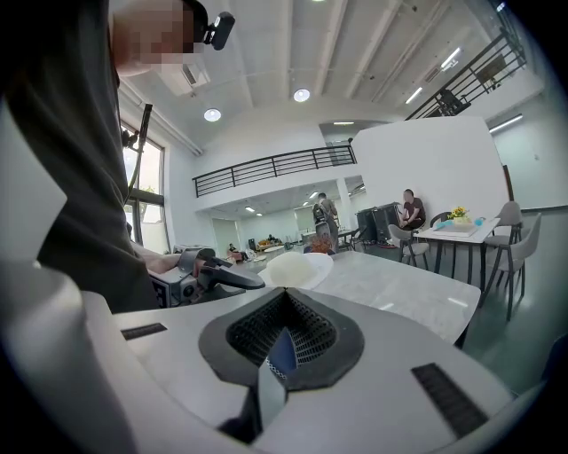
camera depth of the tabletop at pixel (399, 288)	45cm.
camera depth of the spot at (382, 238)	296cm.
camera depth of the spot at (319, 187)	524cm.
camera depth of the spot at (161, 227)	300cm.
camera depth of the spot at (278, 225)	725cm.
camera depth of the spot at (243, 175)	447cm.
